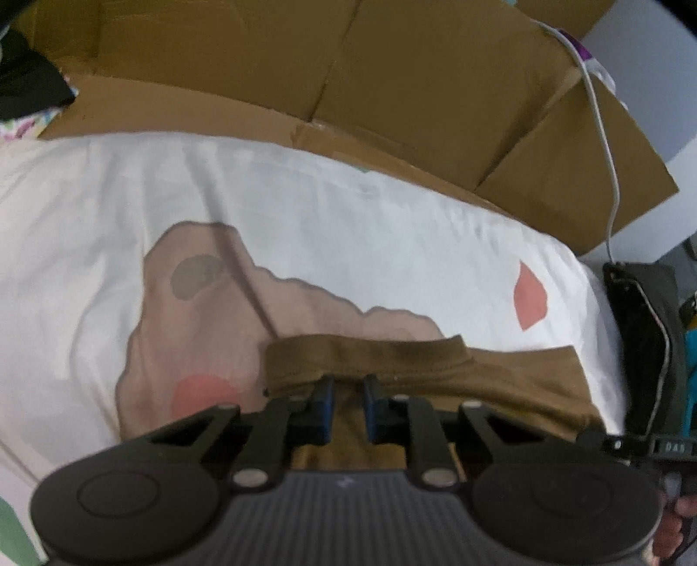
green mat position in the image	no green mat in this image
pixel of the brown garment	(418, 370)
